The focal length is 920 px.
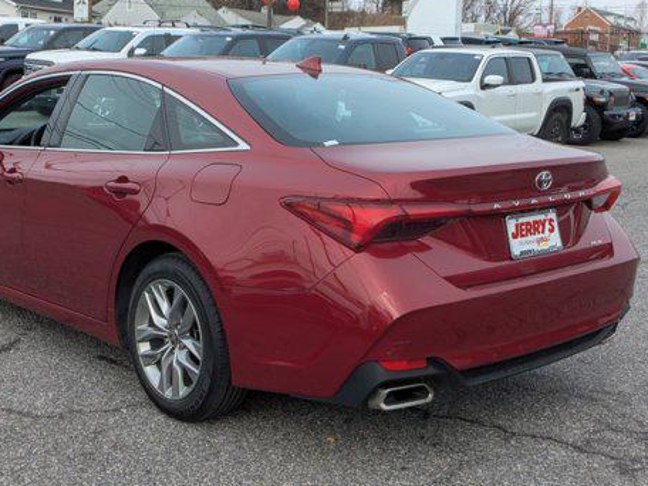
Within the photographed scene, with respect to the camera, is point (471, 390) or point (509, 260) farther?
point (471, 390)

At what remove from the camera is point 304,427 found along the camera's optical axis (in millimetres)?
3912

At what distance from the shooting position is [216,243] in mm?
3545

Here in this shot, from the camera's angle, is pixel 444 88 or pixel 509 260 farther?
pixel 444 88

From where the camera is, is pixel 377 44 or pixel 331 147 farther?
pixel 377 44

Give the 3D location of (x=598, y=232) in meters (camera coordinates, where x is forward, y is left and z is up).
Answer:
(4.00, -1.19, 0.05)

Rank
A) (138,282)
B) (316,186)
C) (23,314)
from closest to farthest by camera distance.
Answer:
1. (316,186)
2. (138,282)
3. (23,314)

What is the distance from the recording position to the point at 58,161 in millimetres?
4450

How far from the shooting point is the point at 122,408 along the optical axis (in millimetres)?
4060

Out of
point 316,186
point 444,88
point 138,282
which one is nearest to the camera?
point 316,186

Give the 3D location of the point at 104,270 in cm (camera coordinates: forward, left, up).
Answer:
(413, 100, -13)

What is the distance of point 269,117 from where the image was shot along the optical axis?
386 cm

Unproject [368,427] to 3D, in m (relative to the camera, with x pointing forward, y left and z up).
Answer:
(3.93, -0.19, -0.79)

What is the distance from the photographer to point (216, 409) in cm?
378

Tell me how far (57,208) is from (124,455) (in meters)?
1.37

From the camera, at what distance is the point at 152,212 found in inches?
151

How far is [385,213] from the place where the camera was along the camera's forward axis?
10.6ft

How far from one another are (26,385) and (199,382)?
1060 millimetres

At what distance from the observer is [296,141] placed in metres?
3.68

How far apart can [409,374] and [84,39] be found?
17739mm

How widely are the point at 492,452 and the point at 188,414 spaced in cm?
125

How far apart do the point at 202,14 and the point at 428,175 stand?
7774 cm

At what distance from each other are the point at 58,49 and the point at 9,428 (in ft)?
55.0
